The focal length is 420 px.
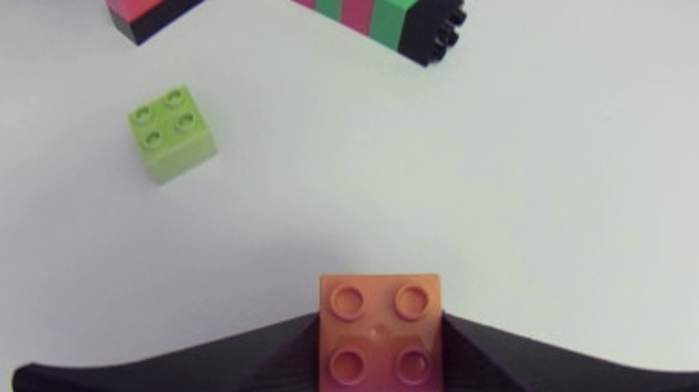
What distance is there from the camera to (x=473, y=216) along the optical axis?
183 mm

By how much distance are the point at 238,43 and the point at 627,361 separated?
0.845 ft

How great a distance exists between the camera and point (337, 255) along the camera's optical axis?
17.1 centimetres

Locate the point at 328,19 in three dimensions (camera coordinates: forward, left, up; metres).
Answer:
(0.232, 0.014, 0.103)

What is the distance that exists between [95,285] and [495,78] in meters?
0.227

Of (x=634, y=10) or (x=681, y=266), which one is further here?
(x=634, y=10)

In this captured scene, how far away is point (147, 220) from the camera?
0.172 m

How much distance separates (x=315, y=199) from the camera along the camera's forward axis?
0.595 ft

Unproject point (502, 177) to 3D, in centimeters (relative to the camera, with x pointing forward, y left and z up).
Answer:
(19.3, -7.3, 0.9)

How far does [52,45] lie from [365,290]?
0.858 feet

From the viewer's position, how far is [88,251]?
16.3 centimetres

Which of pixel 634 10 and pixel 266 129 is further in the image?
pixel 634 10

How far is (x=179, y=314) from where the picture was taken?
155mm

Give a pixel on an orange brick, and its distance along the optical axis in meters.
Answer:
(380,355), 0.103 meters

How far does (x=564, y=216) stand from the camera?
0.610ft

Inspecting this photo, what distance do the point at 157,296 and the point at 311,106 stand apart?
112 mm

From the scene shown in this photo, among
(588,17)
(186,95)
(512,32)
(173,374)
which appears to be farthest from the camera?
(588,17)

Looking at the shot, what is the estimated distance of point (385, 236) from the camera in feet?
0.577
